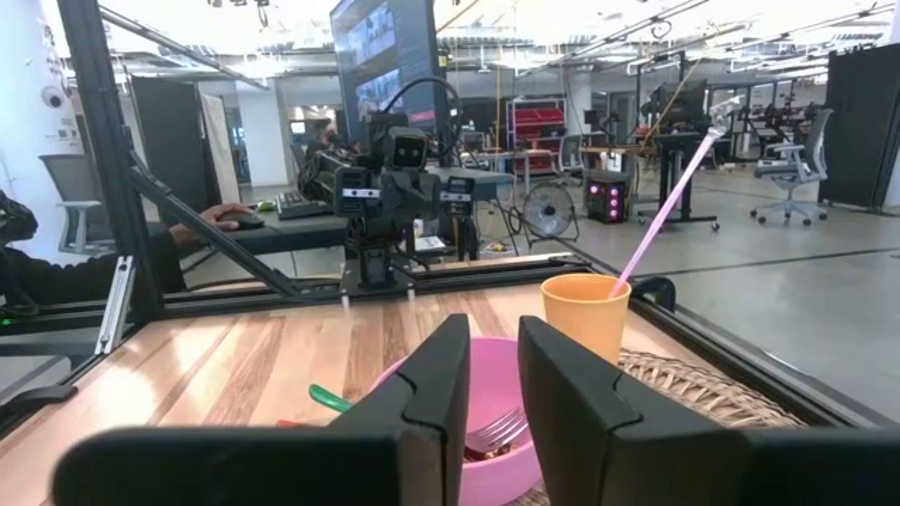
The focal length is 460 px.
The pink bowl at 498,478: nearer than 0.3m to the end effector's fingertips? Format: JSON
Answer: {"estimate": true}
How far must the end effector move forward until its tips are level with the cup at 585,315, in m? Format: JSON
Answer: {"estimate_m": 0.258}
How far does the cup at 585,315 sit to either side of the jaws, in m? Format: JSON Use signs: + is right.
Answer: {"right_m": 0.105}
